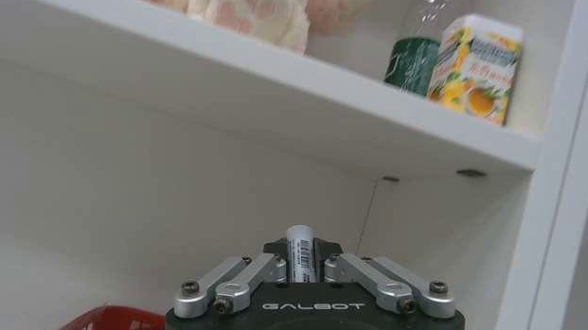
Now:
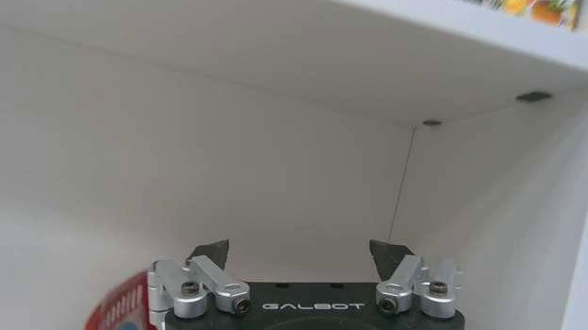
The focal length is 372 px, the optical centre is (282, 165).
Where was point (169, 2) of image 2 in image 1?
[134, 61]
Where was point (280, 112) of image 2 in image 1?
[248, 156]
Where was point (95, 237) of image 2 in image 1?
[52, 269]
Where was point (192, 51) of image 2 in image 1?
[162, 98]
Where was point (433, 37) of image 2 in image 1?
[371, 119]
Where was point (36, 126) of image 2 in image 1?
[4, 153]
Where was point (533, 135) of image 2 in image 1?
[469, 209]
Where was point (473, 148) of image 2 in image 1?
[422, 211]
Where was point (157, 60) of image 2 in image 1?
[131, 99]
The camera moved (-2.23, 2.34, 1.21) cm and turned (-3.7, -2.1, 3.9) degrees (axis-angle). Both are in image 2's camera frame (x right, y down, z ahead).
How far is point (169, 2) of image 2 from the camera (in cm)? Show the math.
Match in image 1: (134, 61)
Lens distortion: small
Corrected for the turn = (134, 61) rotated by (3.7, 2.1, -3.9) degrees = (139, 46)
Parallax in y = 46 - 2 = 44 px
Pixels from centre = 46 - 165 = -119 px
Depth = (focal length * move down - pixels from centre * move ahead) / parallax = (372 * 2.34 - (-119) * 1.21) / 44 = (870.48 - (-143.99)) / 44 = 1014.47 / 44 = 23.1 cm
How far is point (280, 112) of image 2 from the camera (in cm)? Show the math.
Match in image 1: (248, 156)
Lens distortion: small
Corrected for the turn = (248, 156) rotated by (3.7, 2.1, -3.9) degrees = (260, 134)
Parallax in y = 134 - 112 = 22 px
Pixels from centre = 134 - 165 = -31 px
Depth = (focal length * move down - pixels from centre * move ahead) / parallax = (372 * 2.34 - (-31) * 1.21) / 22 = (870.48 - (-37.51)) / 22 = 907.99 / 22 = 41.3 cm
